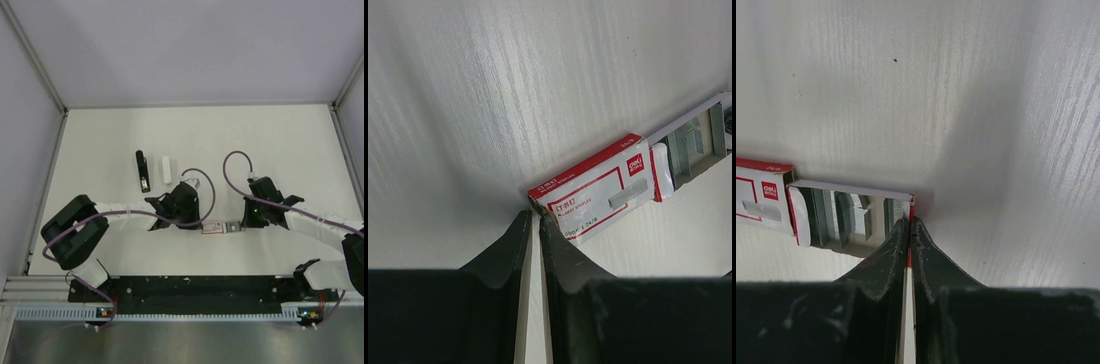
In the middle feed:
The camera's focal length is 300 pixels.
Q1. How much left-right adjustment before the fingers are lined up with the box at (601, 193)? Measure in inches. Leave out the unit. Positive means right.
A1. 1.3

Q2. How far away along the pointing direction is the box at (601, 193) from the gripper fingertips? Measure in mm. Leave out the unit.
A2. 12

